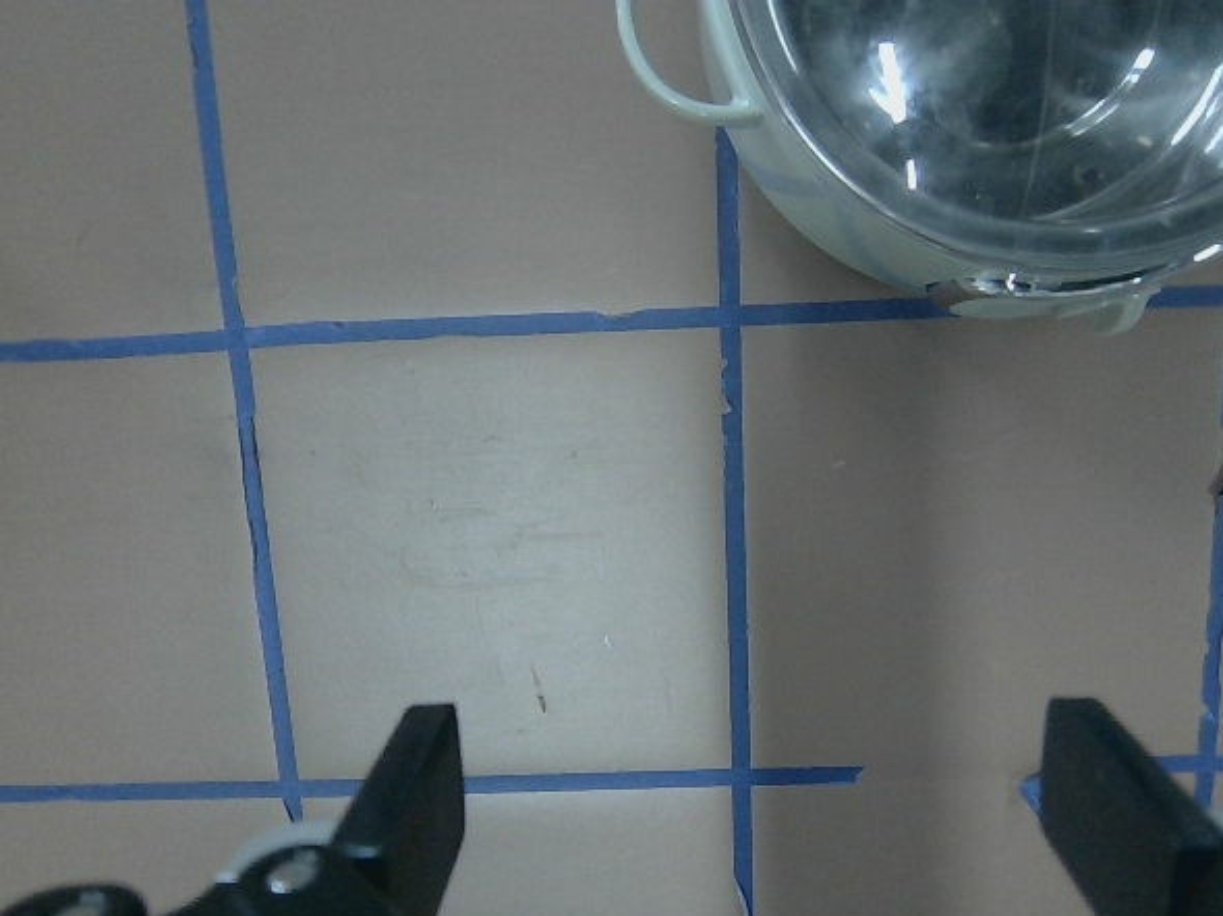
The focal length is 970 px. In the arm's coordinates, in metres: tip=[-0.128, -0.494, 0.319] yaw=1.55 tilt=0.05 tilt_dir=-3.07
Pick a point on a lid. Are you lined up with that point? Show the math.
Lid: pixel (1047, 135)
Going straight down, the gripper lands at: (722, 470)
Error right in the picture ≈ 0.132 m
Error up in the picture ≈ 0.142 m
Picture right, in the arm's axes = (cos(yaw), sin(yaw)) = (cos(1.55), sin(1.55)) = (0.021, 1.000)
Picture up, in the arm's axes = (-sin(yaw), cos(yaw)) = (-1.000, 0.021)
Move = error right × picture right + error up × picture up = 0.132 × (0.021, 1.000) + 0.142 × (-1.000, 0.021) = (-0.139, 0.135) m
Goal = tip + move = (-0.128, -0.494) + (-0.139, 0.135) = (-0.267, -0.359) m
Length of the move = √((-0.139)² + 0.135²) = 0.194 m
Lined up (within 0.02 m)? 0.194 ≥ 0.02, so no
